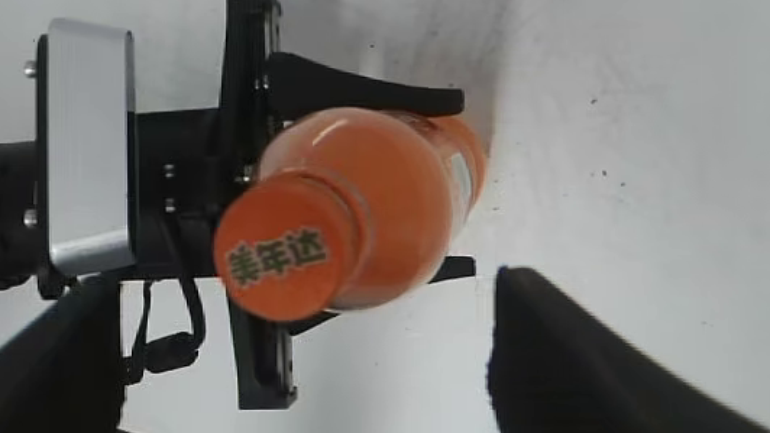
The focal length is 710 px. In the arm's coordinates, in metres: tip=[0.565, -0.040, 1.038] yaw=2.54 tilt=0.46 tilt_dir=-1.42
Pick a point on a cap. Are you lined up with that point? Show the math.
Cap: at (290, 248)
Where the gripper would land: (355, 282)
Error right in the image ≈ -0.012 m
Error up in the image ≈ 0.009 m
Image right, in the arm's axes = (cos(yaw), sin(yaw)) = (cos(2.54), sin(2.54)) = (-0.824, 0.566)
Image up, in the arm's axes = (-sin(yaw), cos(yaw)) = (-0.566, -0.824)
Move = error right · image right + error up · image up = -0.012 · (-0.824, 0.566) + 0.009 · (-0.566, -0.824) = (0.005, -0.014) m
Target = tip + move = (0.565, -0.040) + (0.005, -0.014) = (0.570, -0.054) m
Distance to move = √(0.005² + (-0.014)²) = 0.015 m
Lined up (within 0.02 m)? 0.015 < 0.02, so yes
